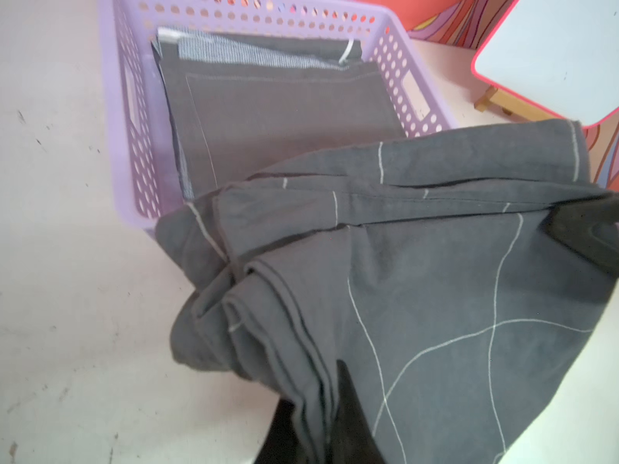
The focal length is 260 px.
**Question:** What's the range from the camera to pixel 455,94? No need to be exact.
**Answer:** 469 millimeters

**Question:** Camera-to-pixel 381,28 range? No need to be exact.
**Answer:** 366 millimeters

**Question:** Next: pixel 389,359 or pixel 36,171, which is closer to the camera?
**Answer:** pixel 389,359

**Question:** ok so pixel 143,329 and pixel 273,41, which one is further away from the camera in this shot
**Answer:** pixel 273,41

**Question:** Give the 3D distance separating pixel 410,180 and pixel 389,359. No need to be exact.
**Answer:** 87 millimeters

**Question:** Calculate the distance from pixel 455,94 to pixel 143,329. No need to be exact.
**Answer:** 571 millimeters

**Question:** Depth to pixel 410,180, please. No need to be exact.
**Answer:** 134 millimeters

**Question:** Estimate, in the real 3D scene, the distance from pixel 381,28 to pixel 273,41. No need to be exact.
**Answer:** 165 millimeters

